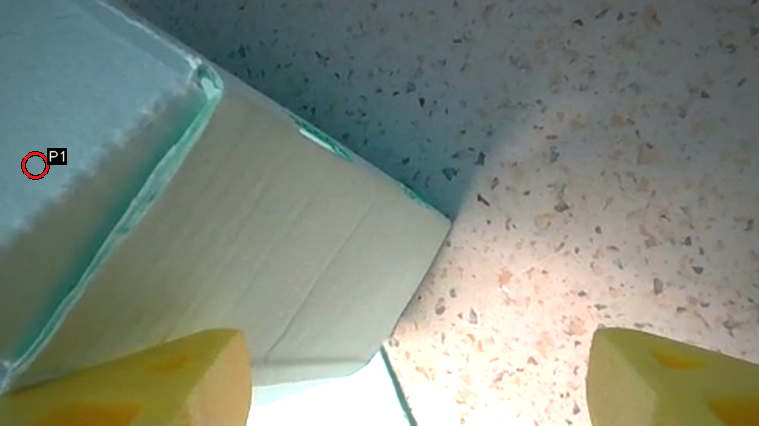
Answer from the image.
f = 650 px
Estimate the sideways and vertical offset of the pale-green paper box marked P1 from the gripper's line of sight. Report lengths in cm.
left by 4.6 and up by 3.4

